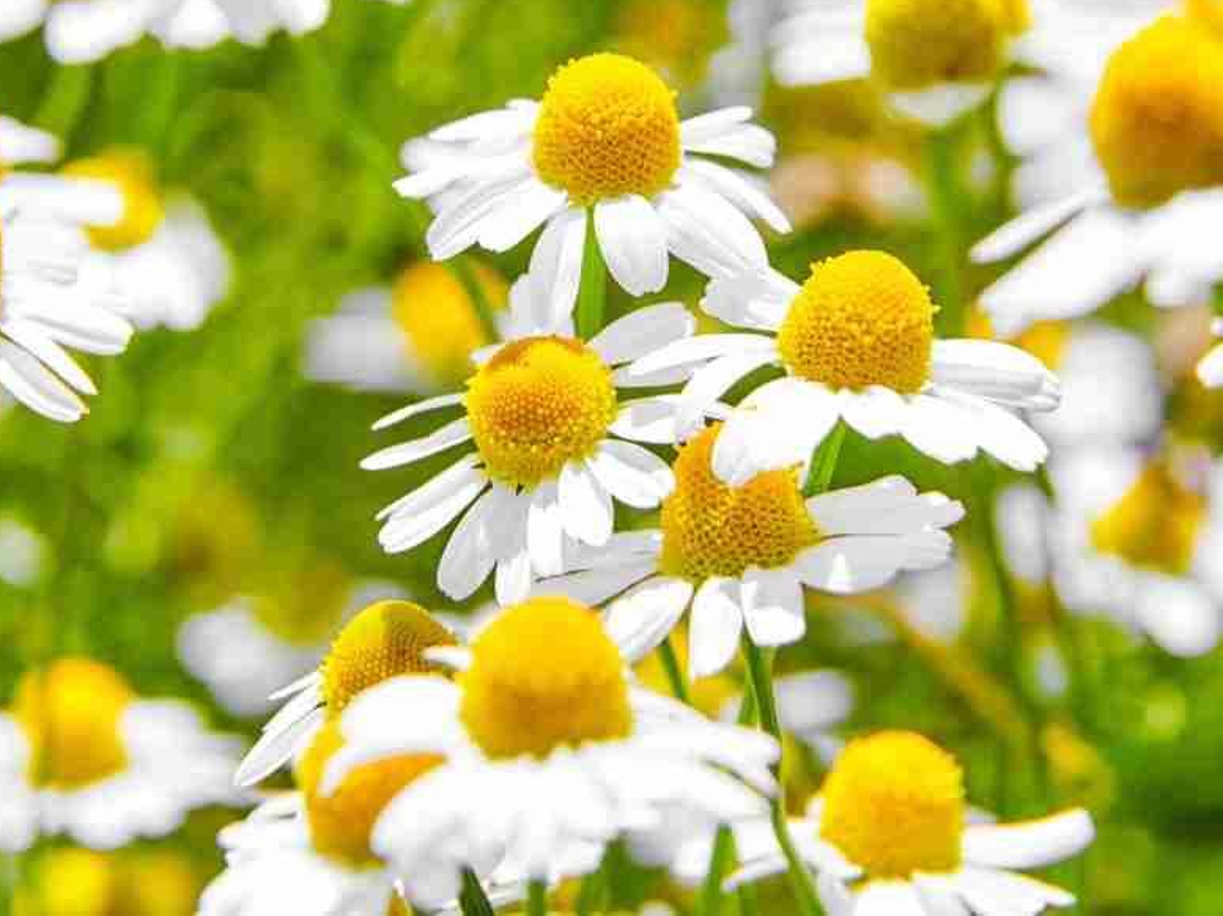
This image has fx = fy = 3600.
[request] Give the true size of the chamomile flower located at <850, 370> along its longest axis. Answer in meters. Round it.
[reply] 0.02 m
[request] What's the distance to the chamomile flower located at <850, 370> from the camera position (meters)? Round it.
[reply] 0.18 m
